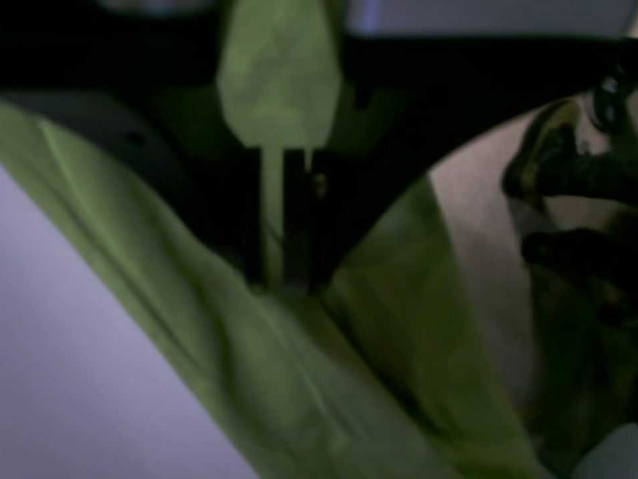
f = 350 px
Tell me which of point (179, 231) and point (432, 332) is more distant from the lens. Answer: point (432, 332)
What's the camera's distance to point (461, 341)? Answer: 8.7 inches
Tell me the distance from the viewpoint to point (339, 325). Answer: 7.3 inches
